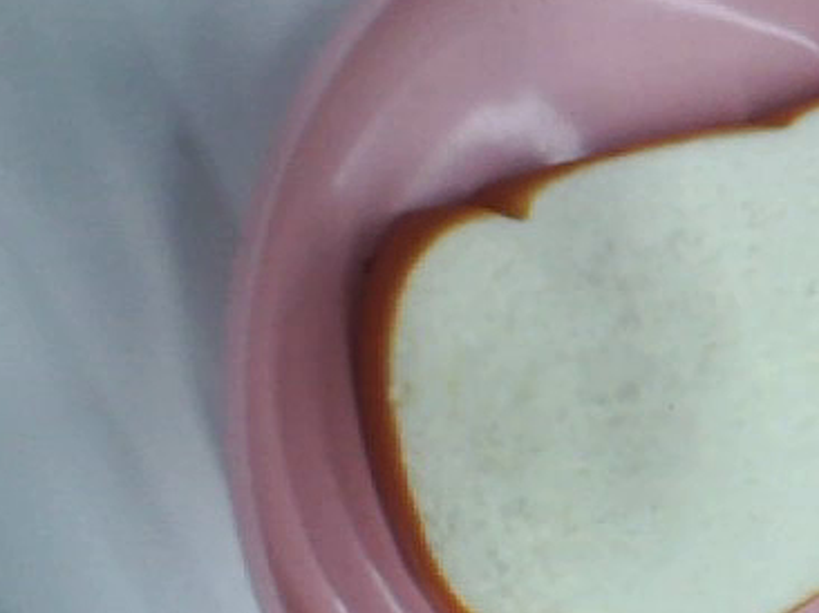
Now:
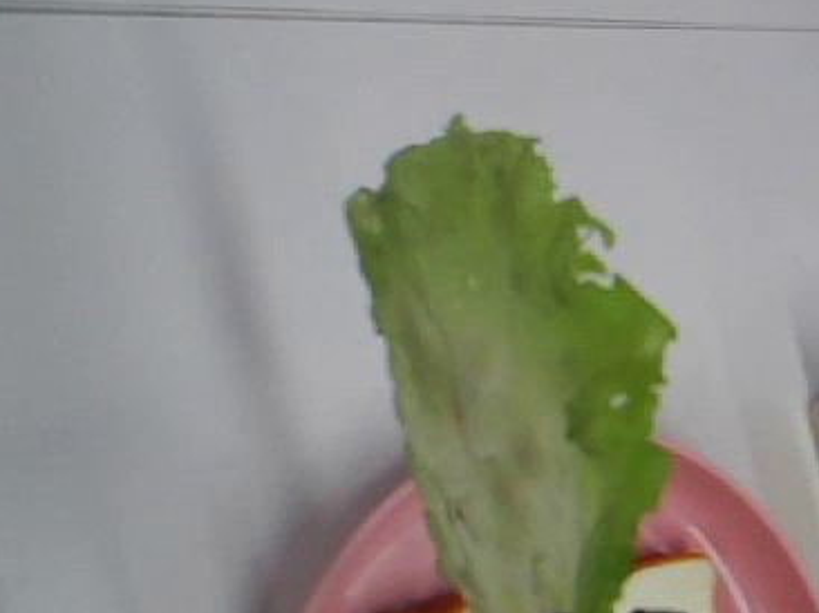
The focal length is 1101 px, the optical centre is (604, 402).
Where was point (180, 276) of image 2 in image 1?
out of view
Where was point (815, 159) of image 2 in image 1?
out of view
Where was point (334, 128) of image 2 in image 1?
out of view
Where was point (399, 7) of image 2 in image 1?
out of view
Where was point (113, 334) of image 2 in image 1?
out of view
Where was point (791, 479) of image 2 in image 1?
out of view
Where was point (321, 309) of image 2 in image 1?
out of view
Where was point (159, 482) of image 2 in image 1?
[2, 24]
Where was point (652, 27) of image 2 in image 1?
out of view
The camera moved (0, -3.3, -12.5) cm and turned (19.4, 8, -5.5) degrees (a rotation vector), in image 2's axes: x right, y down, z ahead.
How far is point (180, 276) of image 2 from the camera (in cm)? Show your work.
Match in image 1: out of view, so can't triangulate
Estimated depth ≈ 32.3 cm
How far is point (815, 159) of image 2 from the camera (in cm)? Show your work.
Match in image 1: out of view, so can't triangulate
Estimated depth ≈ 48.8 cm
